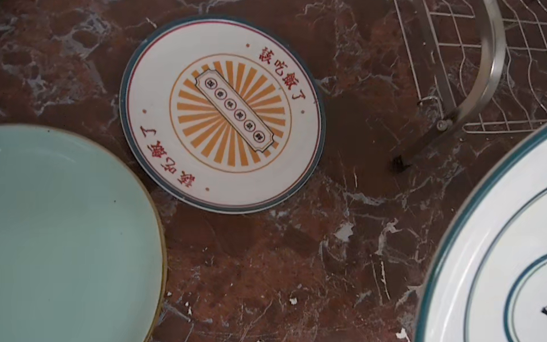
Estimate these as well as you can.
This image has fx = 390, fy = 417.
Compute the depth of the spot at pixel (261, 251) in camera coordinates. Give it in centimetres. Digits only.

33.1

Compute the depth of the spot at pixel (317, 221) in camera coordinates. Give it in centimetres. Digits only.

35.5

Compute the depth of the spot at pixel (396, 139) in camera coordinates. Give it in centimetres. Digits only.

41.1

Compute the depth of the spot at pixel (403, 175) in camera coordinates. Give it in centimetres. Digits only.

40.0

